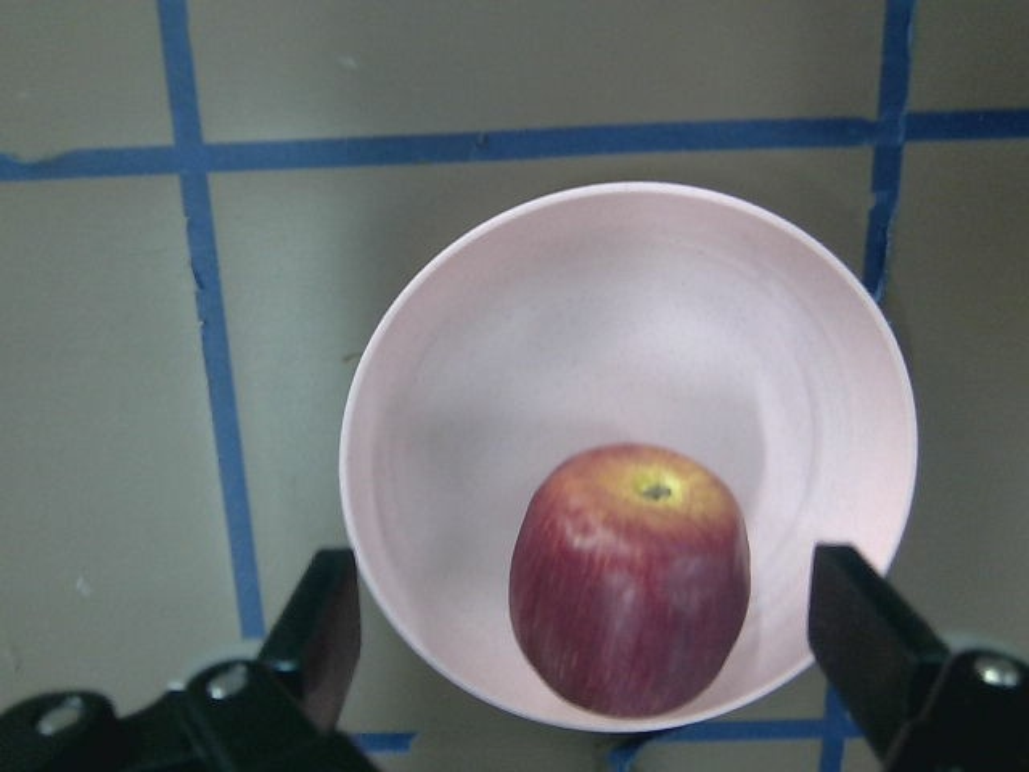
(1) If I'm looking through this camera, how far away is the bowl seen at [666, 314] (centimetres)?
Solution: 26.3
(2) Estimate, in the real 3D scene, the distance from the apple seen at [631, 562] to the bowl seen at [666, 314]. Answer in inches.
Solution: 3.7
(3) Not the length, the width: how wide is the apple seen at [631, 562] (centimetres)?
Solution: 7.1
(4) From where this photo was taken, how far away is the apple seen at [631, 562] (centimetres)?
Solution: 20.9
